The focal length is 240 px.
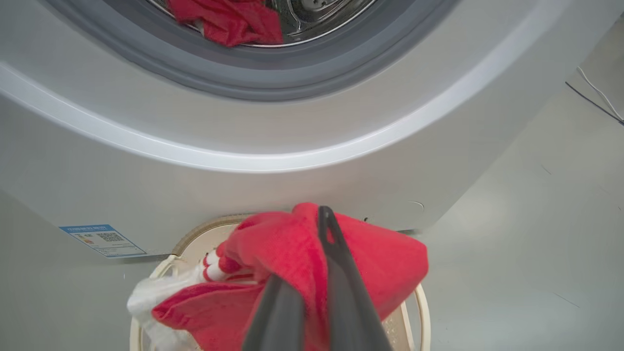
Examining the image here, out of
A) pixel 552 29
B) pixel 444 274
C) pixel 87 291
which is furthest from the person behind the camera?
pixel 444 274

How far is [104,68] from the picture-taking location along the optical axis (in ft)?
0.558

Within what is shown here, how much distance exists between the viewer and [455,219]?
0.556 metres

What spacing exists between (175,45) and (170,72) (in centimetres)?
2.1

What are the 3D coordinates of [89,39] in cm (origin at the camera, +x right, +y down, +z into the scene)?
(-15.5, -10.1, 15.5)

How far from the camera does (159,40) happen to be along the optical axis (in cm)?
16.7

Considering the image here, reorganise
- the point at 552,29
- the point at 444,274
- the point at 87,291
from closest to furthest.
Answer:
1. the point at 552,29
2. the point at 87,291
3. the point at 444,274

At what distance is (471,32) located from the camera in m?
0.172

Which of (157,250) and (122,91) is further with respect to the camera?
(157,250)

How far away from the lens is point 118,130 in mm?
207

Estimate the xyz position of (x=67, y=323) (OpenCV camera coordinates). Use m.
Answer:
(-0.326, 0.182, 0.293)

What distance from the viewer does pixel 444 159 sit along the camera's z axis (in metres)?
0.273

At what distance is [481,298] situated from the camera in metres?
0.457

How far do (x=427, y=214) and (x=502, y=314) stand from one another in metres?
0.270

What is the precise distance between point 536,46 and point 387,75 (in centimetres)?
11.6

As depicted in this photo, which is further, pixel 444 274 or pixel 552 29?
pixel 444 274

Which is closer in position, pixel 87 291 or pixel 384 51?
pixel 384 51

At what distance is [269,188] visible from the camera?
11.23 inches

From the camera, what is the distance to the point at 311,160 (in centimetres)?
25.6

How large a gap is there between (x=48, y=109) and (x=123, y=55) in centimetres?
8.2

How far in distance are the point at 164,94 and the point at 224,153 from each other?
0.074 meters

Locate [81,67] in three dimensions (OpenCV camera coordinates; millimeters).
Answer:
(-171, -88, 166)

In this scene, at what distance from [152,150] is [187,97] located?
0.220 ft
